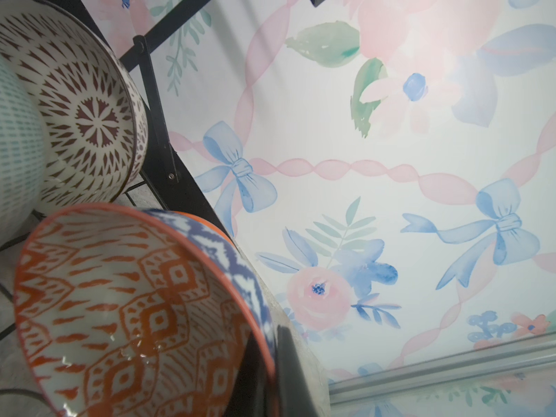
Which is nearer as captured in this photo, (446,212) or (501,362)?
(446,212)

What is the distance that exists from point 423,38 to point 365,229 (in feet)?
0.805

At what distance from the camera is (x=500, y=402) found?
41.3cm

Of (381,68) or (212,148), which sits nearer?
(381,68)

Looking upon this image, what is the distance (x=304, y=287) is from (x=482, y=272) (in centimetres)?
29.5

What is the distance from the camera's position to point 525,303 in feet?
1.361

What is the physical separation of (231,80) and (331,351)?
1.686 ft

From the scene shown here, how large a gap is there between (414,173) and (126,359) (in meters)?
0.378

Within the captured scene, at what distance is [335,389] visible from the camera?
1.714ft

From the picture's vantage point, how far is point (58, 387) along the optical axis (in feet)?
0.338

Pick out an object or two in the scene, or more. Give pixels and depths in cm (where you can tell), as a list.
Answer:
- patterned orange bowl [133,307]: 12.7 cm
- rack [158,108]

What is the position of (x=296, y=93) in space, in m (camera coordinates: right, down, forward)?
(0.024, -0.145, 0.315)

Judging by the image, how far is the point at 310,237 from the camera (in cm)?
39.8

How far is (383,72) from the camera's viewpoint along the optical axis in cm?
29.9

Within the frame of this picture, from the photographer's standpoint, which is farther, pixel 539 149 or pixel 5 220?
pixel 539 149

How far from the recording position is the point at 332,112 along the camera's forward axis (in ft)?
1.055

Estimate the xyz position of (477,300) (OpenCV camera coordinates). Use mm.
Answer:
(347, 149, 421)

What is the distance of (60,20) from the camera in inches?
4.70
